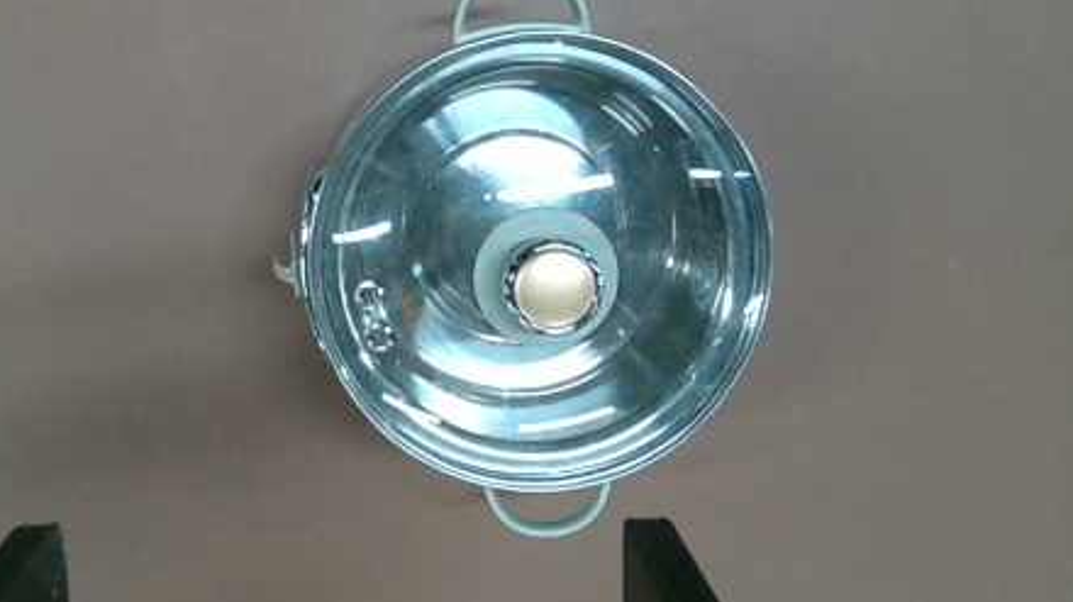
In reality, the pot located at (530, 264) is 244 millimetres wide.
